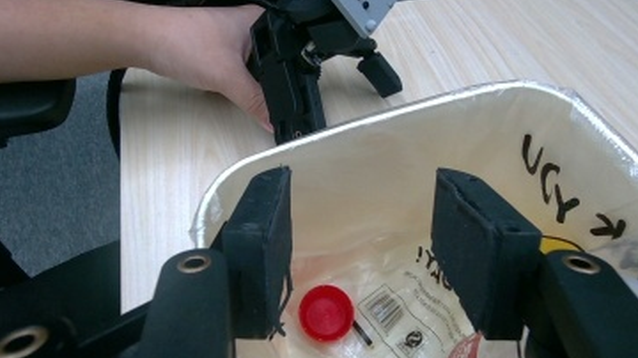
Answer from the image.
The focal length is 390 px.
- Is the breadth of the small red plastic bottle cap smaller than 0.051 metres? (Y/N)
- Y.
